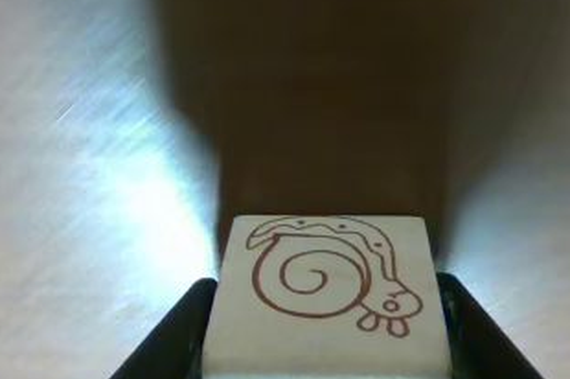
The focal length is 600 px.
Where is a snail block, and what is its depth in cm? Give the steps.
Location: (328, 367)
Edge pixels: (208, 329), (445, 329)
Size in the image = 445 − 208 = 237 px
Actual size ≈ 2.9 cm
Distance from the camera = focal length × actual size / size in the image = 600 × 2.9 / 237 = 7.3 cm
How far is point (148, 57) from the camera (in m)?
0.083
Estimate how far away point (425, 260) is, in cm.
8.4
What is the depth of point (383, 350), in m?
0.071
